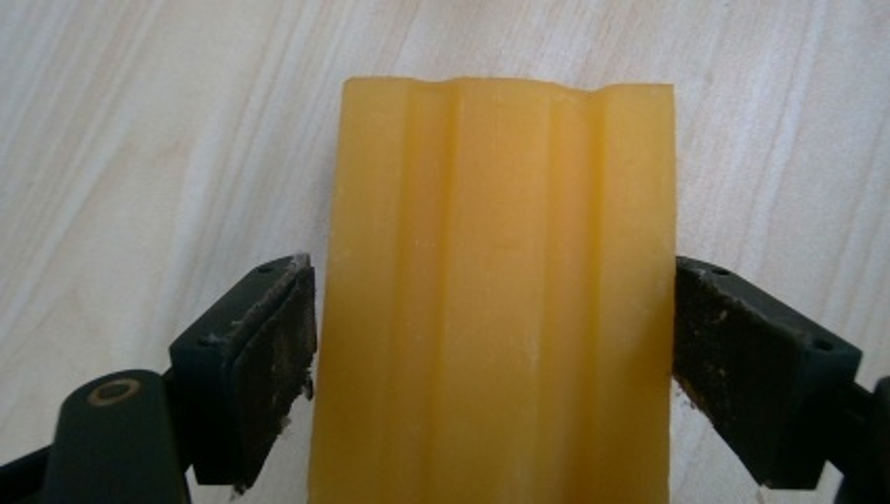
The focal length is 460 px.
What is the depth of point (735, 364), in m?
0.074
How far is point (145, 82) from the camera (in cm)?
13.7
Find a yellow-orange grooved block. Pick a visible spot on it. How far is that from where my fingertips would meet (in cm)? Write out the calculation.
Where the fingertips would meet: at (484, 282), depth ≈ 11.4 cm
Yellow-orange grooved block: at (494, 292), depth ≈ 8.0 cm
Forward = object depth − fingertip depth = 8.0 − 11.4 = -3.4 cm
Right of the fingertips ≈ -0.1 cm
Down from the fingertips ≈ 0.0 cm
Distance = √(forward² + right² + down²) = √((-3.4)² + (-0.1)² + 0.0²) = 3.4 cm
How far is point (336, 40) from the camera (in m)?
0.134
